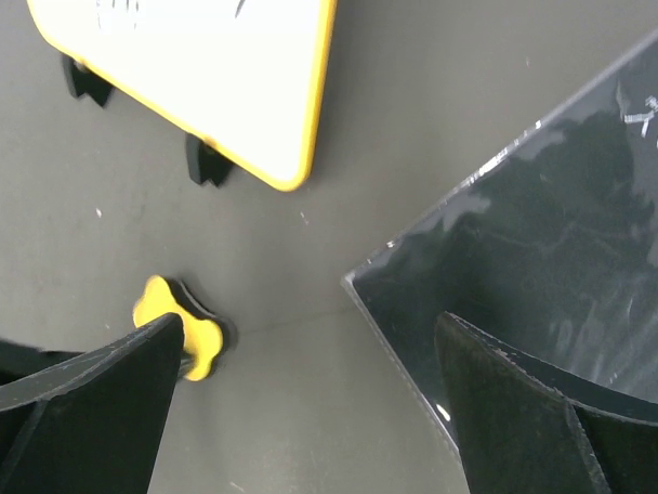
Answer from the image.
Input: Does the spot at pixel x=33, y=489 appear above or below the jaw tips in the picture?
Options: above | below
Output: below
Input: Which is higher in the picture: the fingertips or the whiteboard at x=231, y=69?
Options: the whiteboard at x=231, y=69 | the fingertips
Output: the whiteboard at x=231, y=69
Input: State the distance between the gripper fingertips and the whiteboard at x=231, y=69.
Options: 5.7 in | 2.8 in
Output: 5.7 in
